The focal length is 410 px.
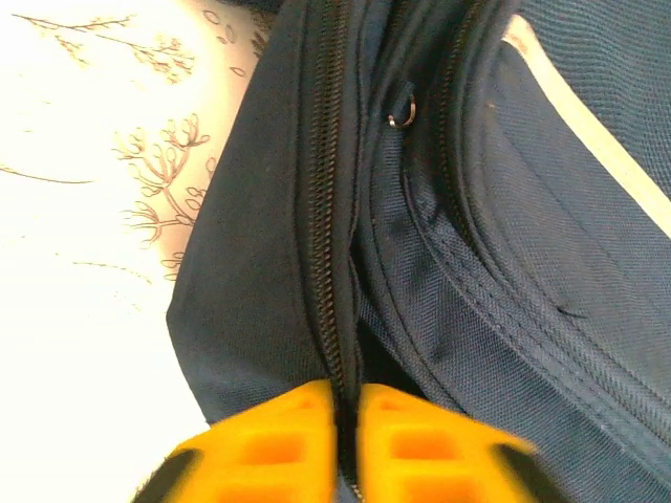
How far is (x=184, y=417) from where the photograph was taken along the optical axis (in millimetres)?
168

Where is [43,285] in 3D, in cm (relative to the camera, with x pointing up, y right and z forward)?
(-1.2, -10.2, 14.0)

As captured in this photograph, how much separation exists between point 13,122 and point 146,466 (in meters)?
0.135

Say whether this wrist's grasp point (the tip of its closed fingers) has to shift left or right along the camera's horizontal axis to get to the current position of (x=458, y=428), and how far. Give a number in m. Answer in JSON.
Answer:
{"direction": "right", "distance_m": 0.019}

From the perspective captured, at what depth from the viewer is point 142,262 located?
154mm

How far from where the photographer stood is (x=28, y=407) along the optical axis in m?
0.141

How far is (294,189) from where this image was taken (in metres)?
0.095

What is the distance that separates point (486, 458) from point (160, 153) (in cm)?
14.6

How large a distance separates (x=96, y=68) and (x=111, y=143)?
2.5 cm

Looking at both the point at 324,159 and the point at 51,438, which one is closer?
the point at 324,159

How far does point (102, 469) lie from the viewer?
15.4 centimetres

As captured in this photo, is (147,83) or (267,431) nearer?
(267,431)

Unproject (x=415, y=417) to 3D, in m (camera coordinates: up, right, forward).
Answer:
(-0.030, 0.014, 0.073)

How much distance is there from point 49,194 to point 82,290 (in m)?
0.035

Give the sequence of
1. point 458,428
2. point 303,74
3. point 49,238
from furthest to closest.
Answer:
point 49,238 > point 303,74 > point 458,428

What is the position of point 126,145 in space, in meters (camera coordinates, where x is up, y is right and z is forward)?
(0.039, -0.078, 0.148)

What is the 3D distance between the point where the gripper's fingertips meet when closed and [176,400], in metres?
0.102

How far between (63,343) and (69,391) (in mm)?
18

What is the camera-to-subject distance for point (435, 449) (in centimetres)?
7.2

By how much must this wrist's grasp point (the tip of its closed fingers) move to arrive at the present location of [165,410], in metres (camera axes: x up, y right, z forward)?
(-0.029, -0.072, 0.070)

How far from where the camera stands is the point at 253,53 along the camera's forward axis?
16.7 centimetres

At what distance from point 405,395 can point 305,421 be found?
2.2cm

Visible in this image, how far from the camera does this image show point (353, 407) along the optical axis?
8.4 cm

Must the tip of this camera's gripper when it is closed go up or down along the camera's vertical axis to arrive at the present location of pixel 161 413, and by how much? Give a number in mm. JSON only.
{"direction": "down", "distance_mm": 31}

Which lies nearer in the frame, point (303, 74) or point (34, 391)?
point (303, 74)

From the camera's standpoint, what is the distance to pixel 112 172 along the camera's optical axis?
0.147 m

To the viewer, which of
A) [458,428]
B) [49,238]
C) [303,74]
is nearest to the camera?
[458,428]
